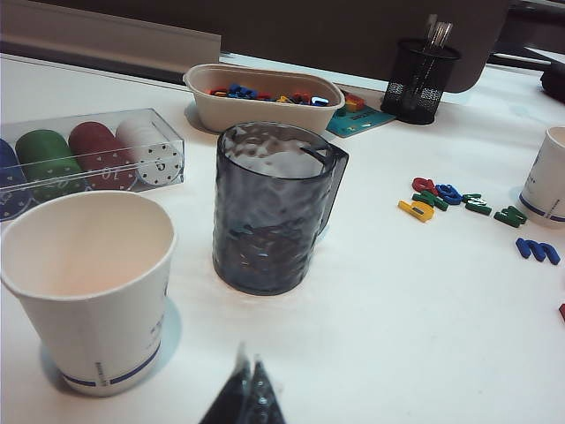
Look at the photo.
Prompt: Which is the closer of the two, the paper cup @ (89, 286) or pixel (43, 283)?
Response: pixel (43, 283)

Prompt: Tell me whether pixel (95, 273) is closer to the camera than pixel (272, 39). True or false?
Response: true

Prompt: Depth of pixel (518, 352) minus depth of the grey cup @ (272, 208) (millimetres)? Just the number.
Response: 41

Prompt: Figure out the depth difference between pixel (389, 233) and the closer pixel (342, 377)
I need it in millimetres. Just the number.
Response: 123

